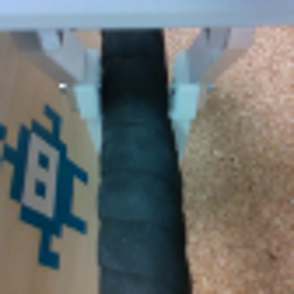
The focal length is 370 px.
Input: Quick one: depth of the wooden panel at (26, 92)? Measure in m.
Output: About 0.198 metres
